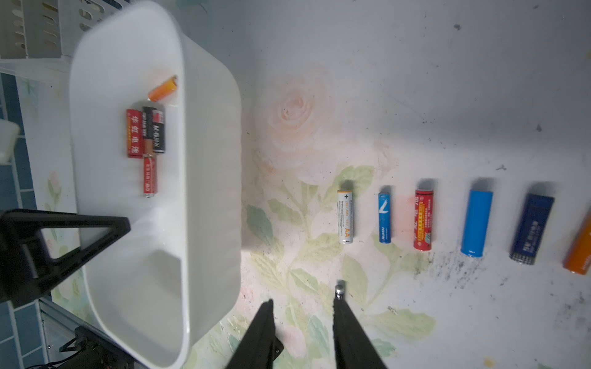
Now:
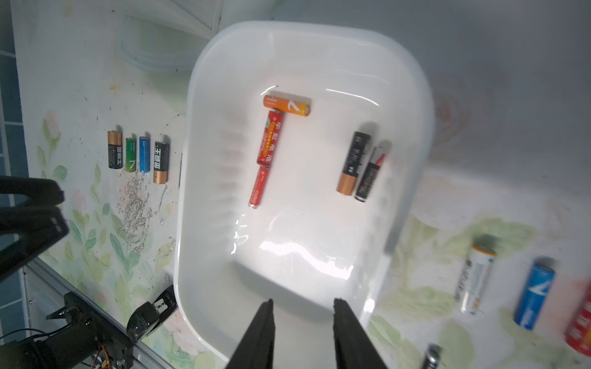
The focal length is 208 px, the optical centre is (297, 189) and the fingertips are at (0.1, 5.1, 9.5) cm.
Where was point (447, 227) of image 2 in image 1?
[323, 182]
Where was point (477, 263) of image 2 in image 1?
[339, 201]
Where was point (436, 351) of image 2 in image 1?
[342, 285]
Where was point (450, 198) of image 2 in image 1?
[318, 160]
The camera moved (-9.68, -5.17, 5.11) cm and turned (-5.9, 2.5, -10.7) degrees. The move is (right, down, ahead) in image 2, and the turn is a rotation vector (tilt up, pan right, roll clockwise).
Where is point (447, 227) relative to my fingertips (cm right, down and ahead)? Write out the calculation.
Same point in image 1: (323, 182)
Lens distortion: small
Without the rotation = (323, 182) rotated by (5.9, -2.5, 10.7) degrees = (317, 165)
Parallax in x = 317 - 447 = -130 px
Pixels from centre = 317 - 297 = 20 px
Depth = (focal length · move right - pixels from centre · move ahead) / parallax = (208 · (-9.68) - 20 · 5.11) / (-130) = (-2013.44 - 102.2) / (-130) = -2115.64 / (-130) = 16.3 cm
Right of the camera ≈ 11.8 cm
Down from the camera ≈ 2.7 cm
Offset = (right, down, depth) - fingertips = (11.8, 2.7, 16.3) - (0.1, 5.1, 9.5) = (11.7, -2.4, 6.8) cm
Between the fingers? no
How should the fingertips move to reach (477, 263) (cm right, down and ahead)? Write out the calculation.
Same point in image 1: (339, 201)
Lens distortion: small
Without the rotation = (339, 201) rotated by (5.9, -2.5, 10.7) degrees = (329, 186)
Parallax in x = 329 - 477 = -148 px
Pixels from centre = 329 - 297 = 32 px
Depth = (focal length · move right - pixels from centre · move ahead) / parallax = (208 · (-9.68) - 32 · 5.11) / (-148) = (-2013.44 - 163.52) / (-148) = -2176.96 / (-148) = 14.7 cm
Right of the camera ≈ 12.8 cm
Down from the camera ≈ 4.9 cm
Offset = (right, down, depth) - fingertips = (12.8, 4.9, 14.7) - (0.1, 5.1, 9.5) = (12.7, -0.2, 5.2) cm
Between the fingers? no
